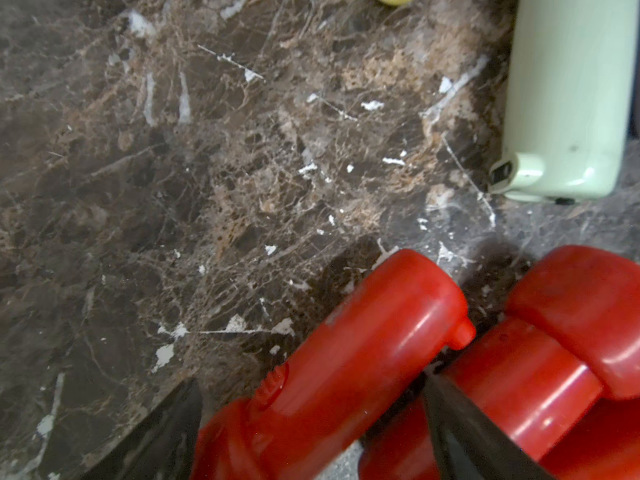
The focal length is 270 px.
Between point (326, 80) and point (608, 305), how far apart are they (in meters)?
0.133

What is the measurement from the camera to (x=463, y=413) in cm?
7.6

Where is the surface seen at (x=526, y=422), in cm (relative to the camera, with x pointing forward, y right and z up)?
(8.7, 6.5, -5.4)

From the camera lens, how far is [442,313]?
93 mm

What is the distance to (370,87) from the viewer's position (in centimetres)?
12.9

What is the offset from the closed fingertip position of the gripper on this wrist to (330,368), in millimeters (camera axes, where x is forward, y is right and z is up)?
(0, 6, 8)

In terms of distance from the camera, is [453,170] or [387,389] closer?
[387,389]

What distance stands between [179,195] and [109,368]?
8.3cm

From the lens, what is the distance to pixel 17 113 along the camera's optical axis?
0.125 metres

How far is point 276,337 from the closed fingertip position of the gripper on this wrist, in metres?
0.036

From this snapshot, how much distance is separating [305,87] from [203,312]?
0.111 meters

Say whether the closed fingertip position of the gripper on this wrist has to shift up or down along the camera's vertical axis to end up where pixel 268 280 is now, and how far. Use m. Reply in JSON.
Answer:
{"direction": "up", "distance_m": 0.033}

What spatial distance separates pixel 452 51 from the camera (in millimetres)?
130

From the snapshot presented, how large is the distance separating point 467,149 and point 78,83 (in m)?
0.189

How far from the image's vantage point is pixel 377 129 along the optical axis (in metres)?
0.129

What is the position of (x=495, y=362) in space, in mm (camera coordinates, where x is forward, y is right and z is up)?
(96, 62, -40)

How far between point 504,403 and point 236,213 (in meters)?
0.123

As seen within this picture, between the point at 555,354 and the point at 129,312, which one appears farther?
the point at 129,312

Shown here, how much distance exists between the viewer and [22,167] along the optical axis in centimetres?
12.5

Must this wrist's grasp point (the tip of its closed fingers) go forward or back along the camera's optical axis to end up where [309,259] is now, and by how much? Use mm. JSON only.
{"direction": "forward", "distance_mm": 31}

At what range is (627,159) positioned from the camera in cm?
13.1

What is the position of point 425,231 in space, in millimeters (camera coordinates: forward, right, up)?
(128, 50, 4)

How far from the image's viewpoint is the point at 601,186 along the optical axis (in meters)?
0.098

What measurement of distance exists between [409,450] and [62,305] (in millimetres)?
161

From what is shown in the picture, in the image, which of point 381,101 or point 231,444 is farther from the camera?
point 381,101
